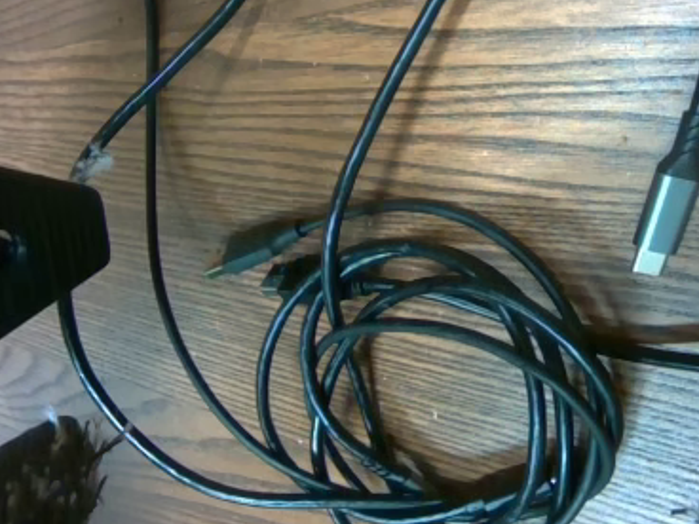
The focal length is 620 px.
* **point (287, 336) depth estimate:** 25 cm
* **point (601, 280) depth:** 17 cm
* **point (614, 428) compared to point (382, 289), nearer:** point (614, 428)
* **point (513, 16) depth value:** 16 cm
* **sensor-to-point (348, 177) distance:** 18 cm
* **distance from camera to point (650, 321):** 16 cm
